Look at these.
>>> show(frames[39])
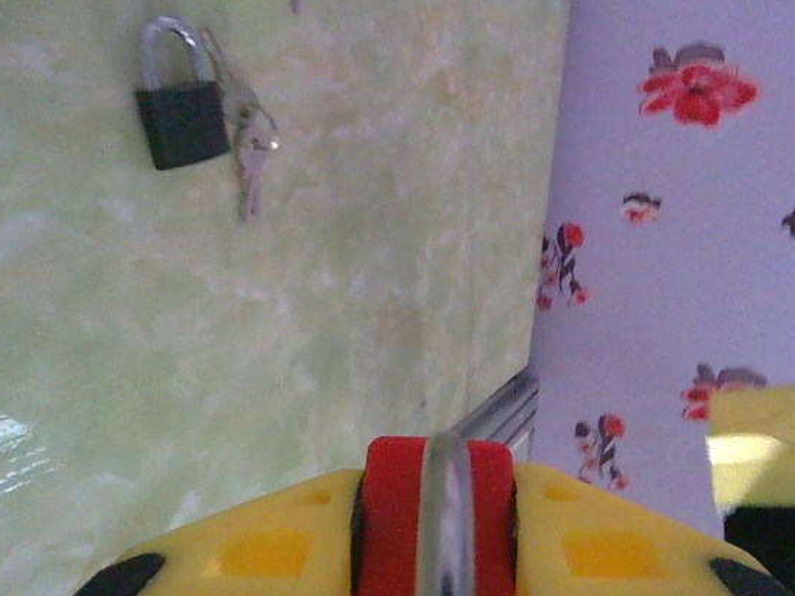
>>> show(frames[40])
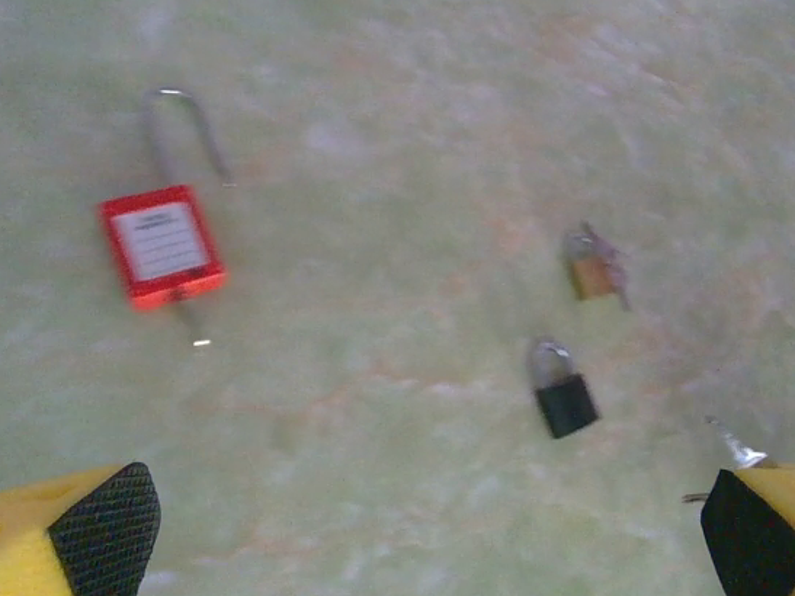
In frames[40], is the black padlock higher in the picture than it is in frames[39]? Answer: no
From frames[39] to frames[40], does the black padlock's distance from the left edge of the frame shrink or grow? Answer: grow
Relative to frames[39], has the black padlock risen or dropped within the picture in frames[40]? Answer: dropped
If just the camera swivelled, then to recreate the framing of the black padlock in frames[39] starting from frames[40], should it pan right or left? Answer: right
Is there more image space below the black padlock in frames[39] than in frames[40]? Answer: yes
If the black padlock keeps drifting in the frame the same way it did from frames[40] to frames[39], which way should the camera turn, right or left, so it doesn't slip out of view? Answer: left
